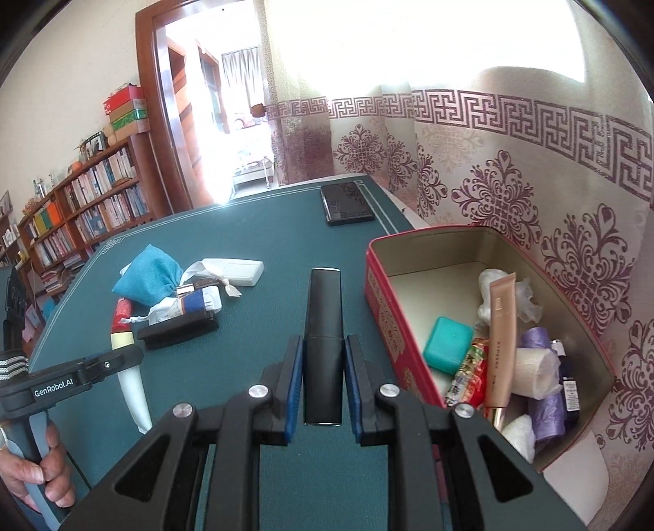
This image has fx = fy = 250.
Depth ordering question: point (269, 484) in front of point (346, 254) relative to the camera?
Yes
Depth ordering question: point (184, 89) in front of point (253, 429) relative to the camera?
No
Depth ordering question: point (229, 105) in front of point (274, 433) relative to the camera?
No
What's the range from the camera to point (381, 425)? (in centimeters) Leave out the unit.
7
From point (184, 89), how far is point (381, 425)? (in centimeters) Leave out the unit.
289
